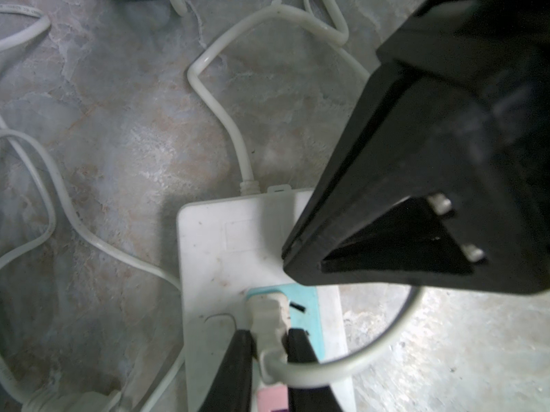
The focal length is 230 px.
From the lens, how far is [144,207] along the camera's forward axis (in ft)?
0.473

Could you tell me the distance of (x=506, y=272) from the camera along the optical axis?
0.188ft

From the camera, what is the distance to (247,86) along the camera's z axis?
15.7 cm

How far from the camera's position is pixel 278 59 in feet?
0.527

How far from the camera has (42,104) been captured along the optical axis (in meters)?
0.153

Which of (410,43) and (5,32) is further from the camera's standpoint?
(5,32)

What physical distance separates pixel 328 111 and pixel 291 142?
0.032 metres

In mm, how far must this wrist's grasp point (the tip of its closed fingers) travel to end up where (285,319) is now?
12

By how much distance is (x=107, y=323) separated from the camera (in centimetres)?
13.4

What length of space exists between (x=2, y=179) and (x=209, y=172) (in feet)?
0.442

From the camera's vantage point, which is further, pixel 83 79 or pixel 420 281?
pixel 83 79

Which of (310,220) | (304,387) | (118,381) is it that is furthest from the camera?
(118,381)

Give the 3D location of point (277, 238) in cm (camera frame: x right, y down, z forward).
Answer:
(0.1, 1.5, 11.5)

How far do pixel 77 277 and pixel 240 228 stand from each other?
0.361ft

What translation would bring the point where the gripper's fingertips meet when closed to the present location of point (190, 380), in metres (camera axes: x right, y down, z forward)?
(-0.037, 0.024, 0.011)

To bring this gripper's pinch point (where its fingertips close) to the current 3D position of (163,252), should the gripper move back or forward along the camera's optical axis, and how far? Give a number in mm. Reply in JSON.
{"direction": "forward", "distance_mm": 46}

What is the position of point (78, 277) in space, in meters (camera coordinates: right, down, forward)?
(-0.120, 0.041, 0.137)

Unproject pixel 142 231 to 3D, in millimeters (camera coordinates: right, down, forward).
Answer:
(-83, 15, 142)

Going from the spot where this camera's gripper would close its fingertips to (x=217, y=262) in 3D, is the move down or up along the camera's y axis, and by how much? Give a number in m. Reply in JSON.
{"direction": "up", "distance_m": 0.025}

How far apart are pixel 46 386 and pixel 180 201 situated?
125mm

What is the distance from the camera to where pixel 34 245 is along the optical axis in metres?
0.138

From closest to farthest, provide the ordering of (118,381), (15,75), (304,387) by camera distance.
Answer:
(304,387) < (118,381) < (15,75)

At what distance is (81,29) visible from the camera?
0.161 metres

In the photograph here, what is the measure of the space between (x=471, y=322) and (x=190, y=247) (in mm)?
168

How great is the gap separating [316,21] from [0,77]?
21.8 centimetres

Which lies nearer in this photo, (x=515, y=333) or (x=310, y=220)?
(x=310, y=220)

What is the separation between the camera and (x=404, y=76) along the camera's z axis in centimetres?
6.3
